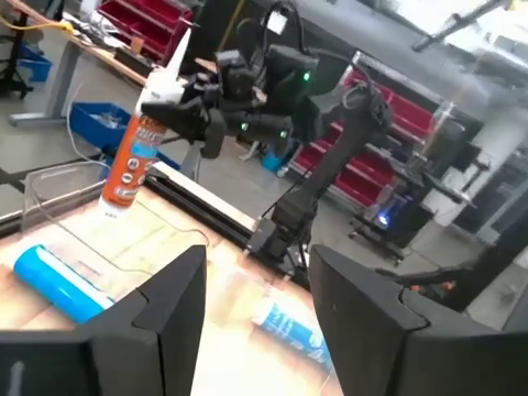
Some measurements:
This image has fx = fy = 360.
Question: How far away along the pointing direction is the orange sealant tube located at (x=128, y=165) from the gripper fingertips?
Answer: about 15.2 inches

Question: For alignment with the orange sealant tube located at (x=128, y=165), would you move the gripper left or right?
Answer: left

